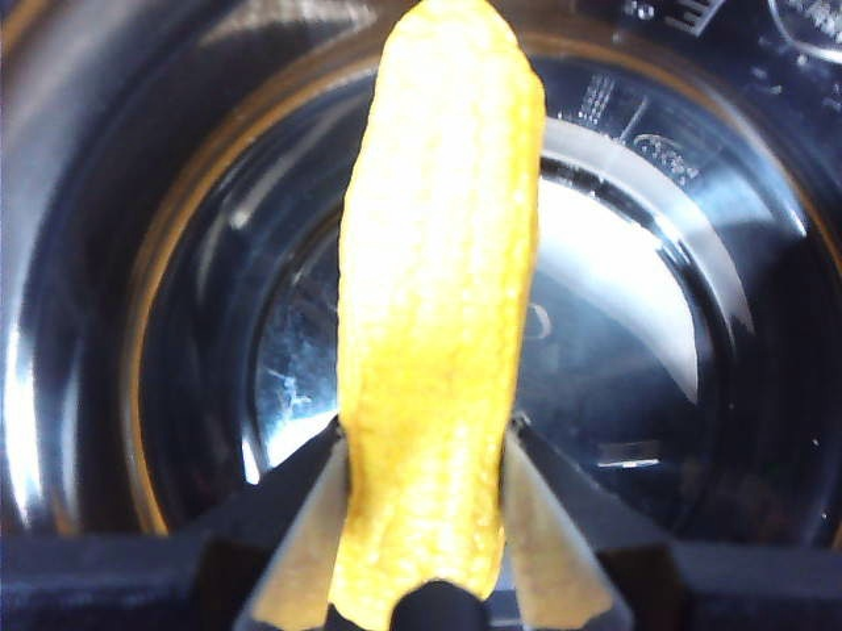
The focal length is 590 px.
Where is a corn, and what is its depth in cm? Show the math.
Location: (440, 220)
Edge pixels: (339, 310), (522, 321)
Size in pixels = √((522 − 339)² + (321 − 310)²) = 183 px
Actual size ≈ 3.6 cm
Distance = focal length × actual size / size in pixels = 590 × 3.6 / 183 = 11.6 cm
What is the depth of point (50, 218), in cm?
12.4
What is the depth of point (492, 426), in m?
0.117
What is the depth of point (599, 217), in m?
0.181
